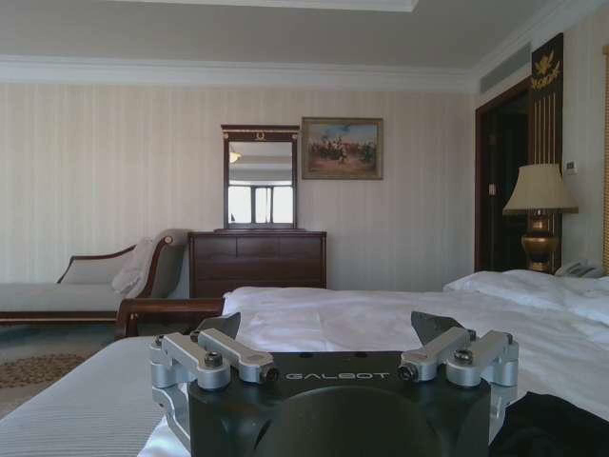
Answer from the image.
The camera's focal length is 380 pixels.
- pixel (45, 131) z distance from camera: 3.49 m
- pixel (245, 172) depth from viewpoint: 3.60 m
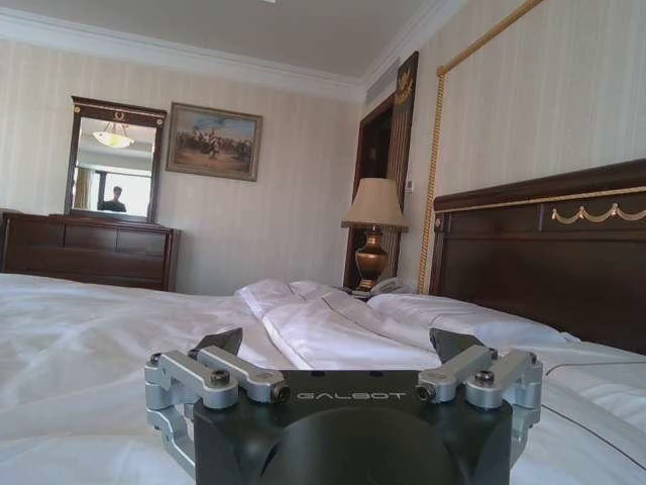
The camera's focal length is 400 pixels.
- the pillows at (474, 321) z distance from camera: 1.27 m
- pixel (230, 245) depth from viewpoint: 3.66 m
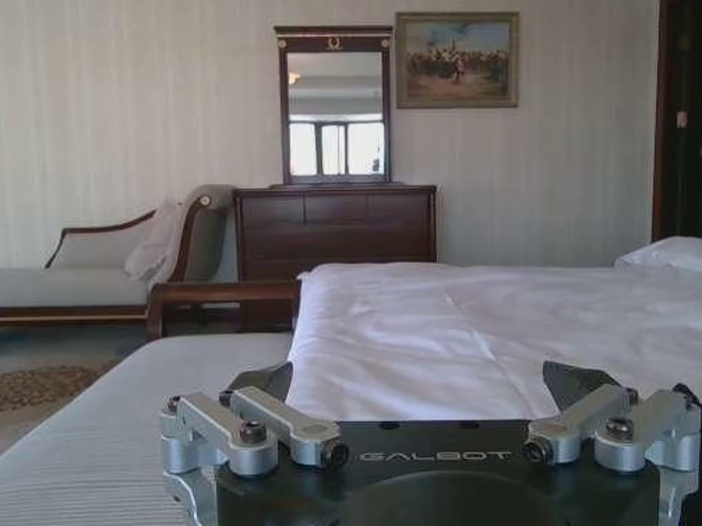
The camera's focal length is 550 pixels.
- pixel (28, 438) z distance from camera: 1.02 m
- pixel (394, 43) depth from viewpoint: 3.51 m
